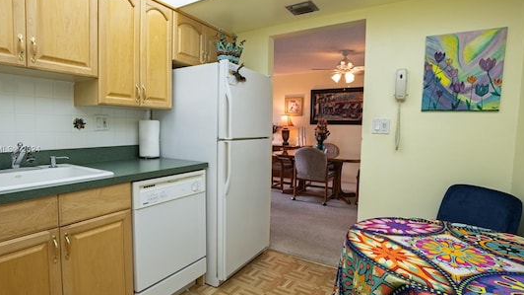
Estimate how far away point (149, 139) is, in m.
2.21
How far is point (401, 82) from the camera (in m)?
2.06
